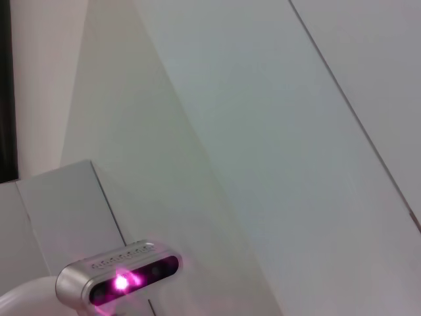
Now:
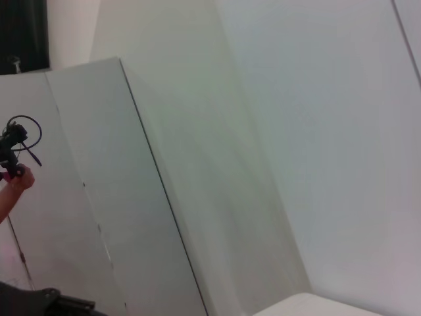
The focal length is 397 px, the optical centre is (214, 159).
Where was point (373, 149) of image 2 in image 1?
[344, 212]
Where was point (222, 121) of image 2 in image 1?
[198, 207]
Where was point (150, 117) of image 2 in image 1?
[125, 214]
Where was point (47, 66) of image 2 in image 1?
[16, 177]
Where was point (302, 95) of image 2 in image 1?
[271, 171]
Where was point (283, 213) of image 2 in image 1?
[270, 294]
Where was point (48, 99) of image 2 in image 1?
[19, 208]
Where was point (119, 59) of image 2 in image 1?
[90, 162]
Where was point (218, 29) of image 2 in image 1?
[184, 122]
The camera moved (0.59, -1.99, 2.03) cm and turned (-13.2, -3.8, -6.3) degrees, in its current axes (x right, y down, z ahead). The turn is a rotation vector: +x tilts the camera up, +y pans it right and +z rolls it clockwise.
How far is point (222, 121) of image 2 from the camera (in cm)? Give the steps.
In image 1: (198, 207)
Lens distortion: small
With the camera's turn undone = (198, 207) rotated by (13.2, 3.8, 6.3) degrees = (224, 115)
Disparity in y = 115 - 121 = -6 px, too small to triangulate
Depth by eye ~ 109.1 cm
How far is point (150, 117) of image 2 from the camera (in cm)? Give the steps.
In image 1: (125, 214)
Lens distortion: small
With the camera's turn undone = (125, 214) rotated by (13.2, 3.8, 6.3) degrees = (152, 114)
Disparity in y = 114 - 117 = -3 px, too small to triangulate
Depth by eye ~ 161.0 cm
